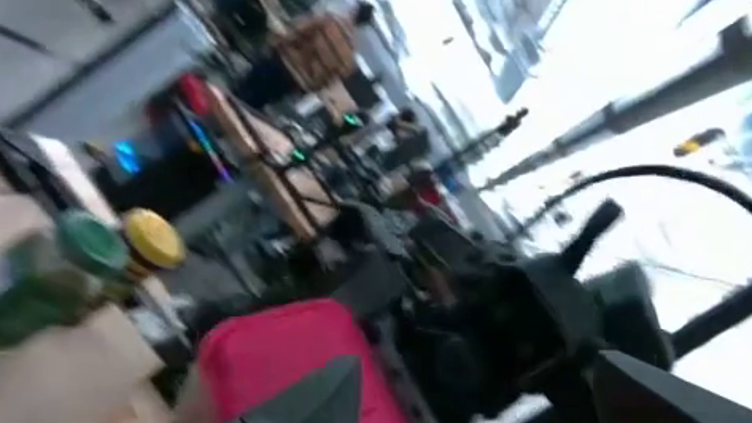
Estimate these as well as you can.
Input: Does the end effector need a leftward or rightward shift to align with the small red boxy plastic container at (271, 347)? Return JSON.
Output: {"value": "left"}
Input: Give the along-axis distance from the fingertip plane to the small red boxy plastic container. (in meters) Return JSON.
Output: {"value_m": 0.039}
